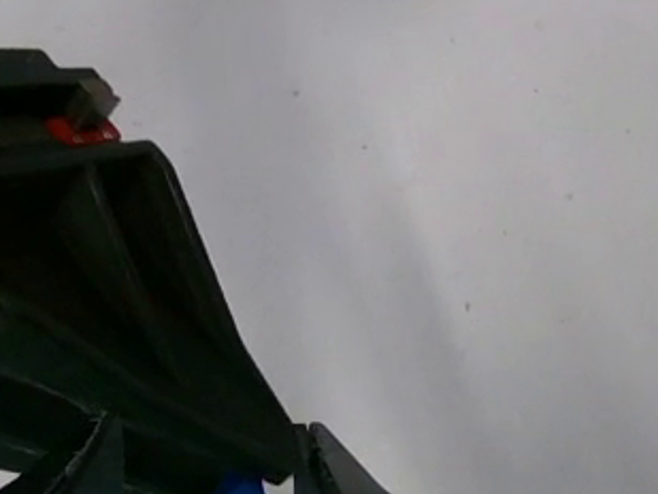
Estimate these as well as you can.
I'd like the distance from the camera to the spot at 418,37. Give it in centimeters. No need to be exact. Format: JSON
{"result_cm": 47}
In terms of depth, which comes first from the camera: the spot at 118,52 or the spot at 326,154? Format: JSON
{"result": "spot at 326,154"}
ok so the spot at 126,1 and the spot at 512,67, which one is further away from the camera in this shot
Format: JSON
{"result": "spot at 126,1"}
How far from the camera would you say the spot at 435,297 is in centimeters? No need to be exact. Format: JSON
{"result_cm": 40}
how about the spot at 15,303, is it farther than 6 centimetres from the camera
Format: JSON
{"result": true}
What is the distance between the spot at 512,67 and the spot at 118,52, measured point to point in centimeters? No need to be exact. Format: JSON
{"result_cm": 25}
